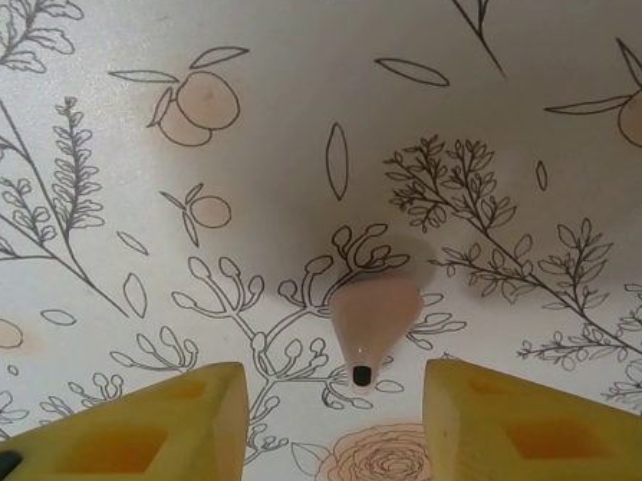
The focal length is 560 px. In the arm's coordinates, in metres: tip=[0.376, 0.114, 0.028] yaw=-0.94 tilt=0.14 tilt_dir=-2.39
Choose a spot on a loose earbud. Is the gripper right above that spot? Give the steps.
Loose earbud: at (374, 322)
Spot straight below the gripper: (334, 346)
Error right in the picture ≈ 0.007 m
Error up in the picture ≈ 0.003 m
Picture right, in the arm's axes = (cos(yaw), sin(yaw)) = (cos(-0.94), sin(-0.94)) = (0.590, -0.808)
Picture up, in the arm's axes = (-sin(yaw), cos(yaw)) = (0.808, 0.590)
Move = error right × picture right + error up × picture up = 0.007 × (0.590, -0.808) + 0.003 × (0.808, 0.590) = (0.007, -0.004) m
New position = tip + move = (0.376, 0.114) + (0.007, -0.004) = (0.383, 0.110) m
Distance to move = √(0.007² + (-0.004)²) = 0.008 m
Lined up (within 0.02 m)? 0.008 < 0.02, so yes
